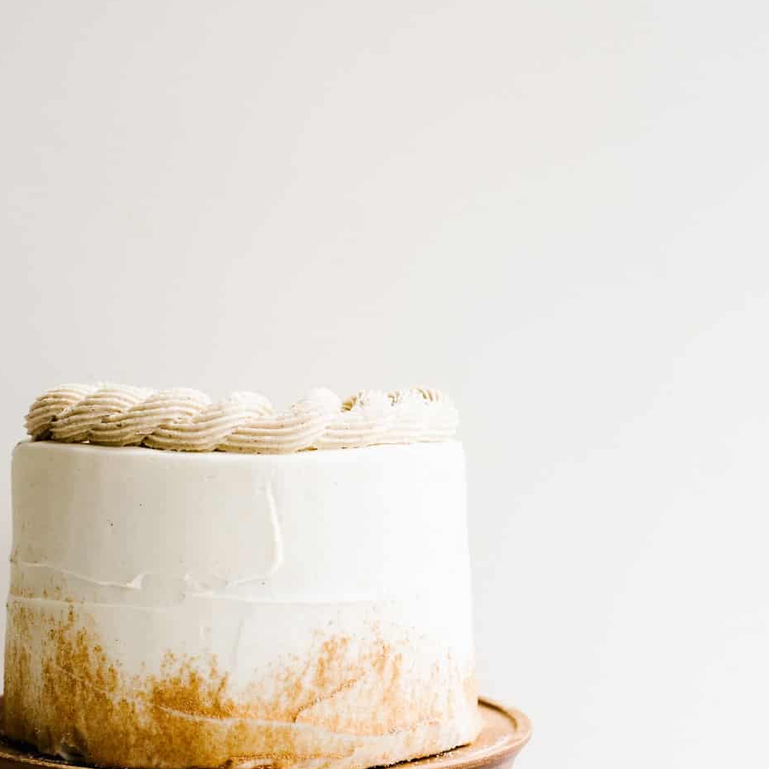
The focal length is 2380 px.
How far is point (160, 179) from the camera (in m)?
1.08
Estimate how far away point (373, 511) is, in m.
0.89
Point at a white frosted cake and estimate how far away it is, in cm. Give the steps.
Position in the image: (240, 582)
Edge pixels: (13, 576), (467, 586)
Span in the image = √((467 − 13)² + (586 − 576)²) = 454 px
Actual span ≈ 16.9 cm
Depth = focal length × actual span / span in the image = 2380 × 16.9 / 454 = 88.6 cm
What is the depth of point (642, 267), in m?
1.11
